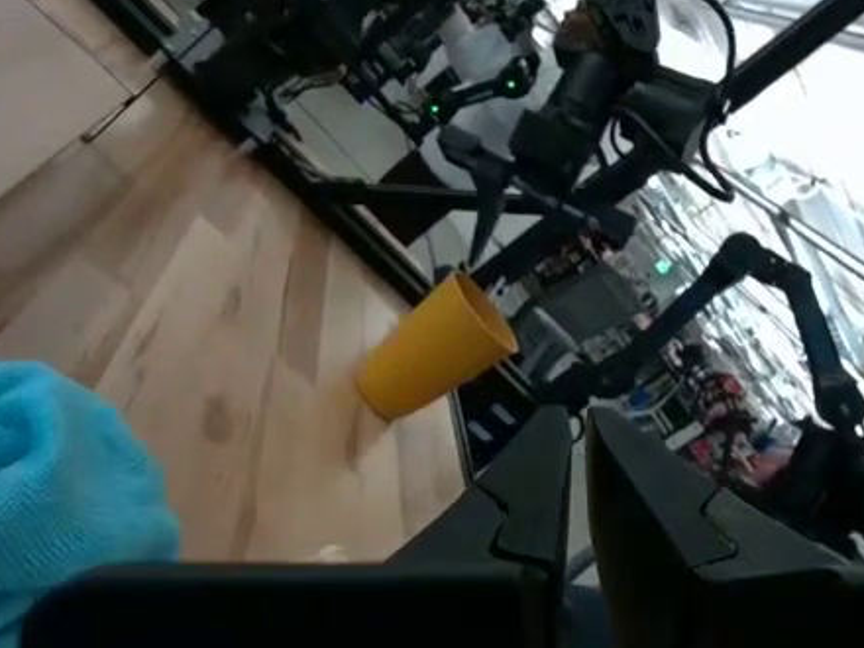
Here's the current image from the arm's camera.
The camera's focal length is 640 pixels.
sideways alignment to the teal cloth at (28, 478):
Left by 16.2 centimeters
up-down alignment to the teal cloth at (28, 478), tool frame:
Down by 5.3 centimeters
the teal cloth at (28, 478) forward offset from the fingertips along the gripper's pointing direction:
6.7 centimeters
